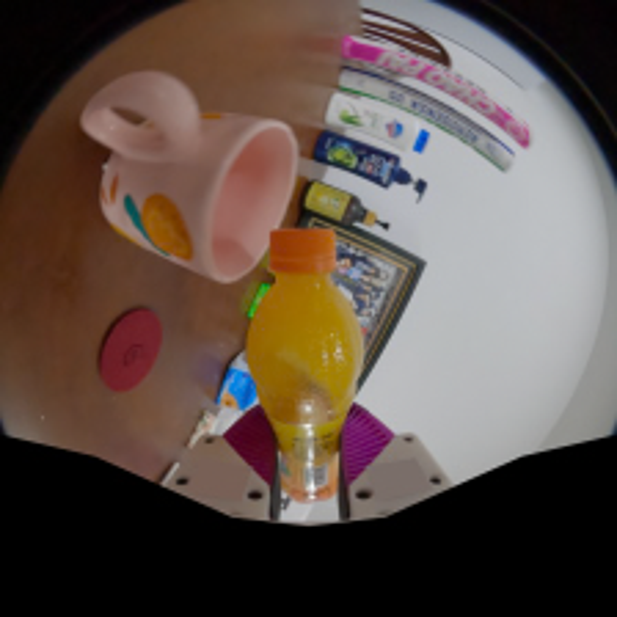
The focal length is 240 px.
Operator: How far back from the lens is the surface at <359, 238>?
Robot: roughly 589 mm
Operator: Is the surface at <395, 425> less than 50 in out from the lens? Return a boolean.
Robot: true
